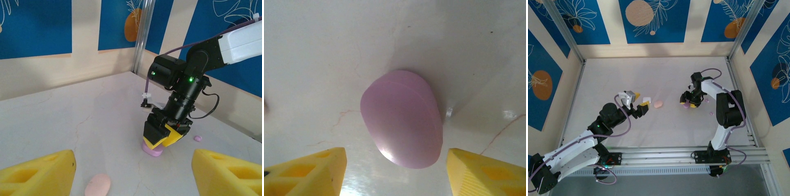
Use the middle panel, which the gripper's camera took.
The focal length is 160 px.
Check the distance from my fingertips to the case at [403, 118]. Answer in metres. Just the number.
0.025
